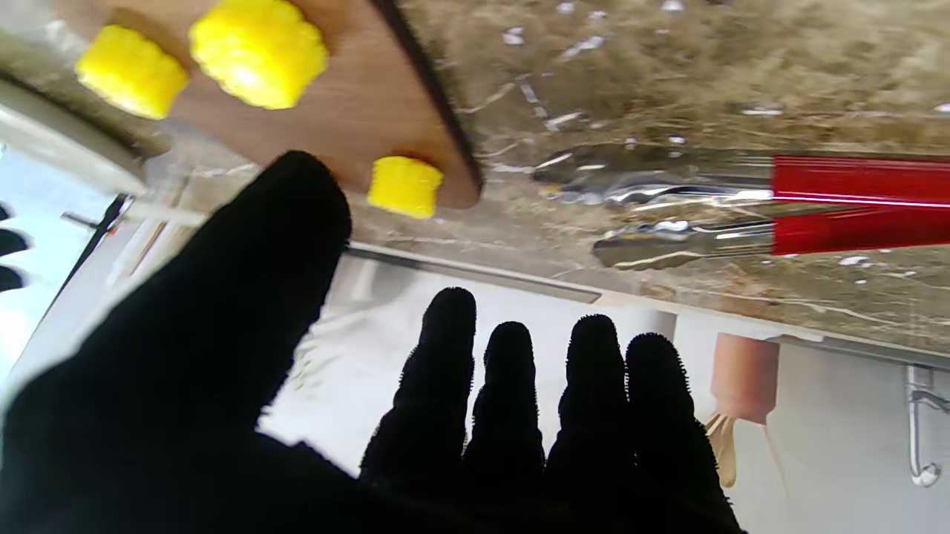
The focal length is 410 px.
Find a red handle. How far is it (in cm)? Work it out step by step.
Pixel: (839, 180)
Edge pixels: (860, 203), (862, 158)
Apparent size = √((862 − 860)² + (203 − 158)²) = 45 px
True size ≈ 2.1 cm
Depth = focal length × true size ÷ apparent size = 410 × 2.1 ÷ 45 = 19.1 cm
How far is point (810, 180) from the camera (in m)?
0.20
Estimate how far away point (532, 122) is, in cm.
22.9
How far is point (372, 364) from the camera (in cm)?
68.0
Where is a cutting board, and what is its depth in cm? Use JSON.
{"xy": [371, 113], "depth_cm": 25.0}
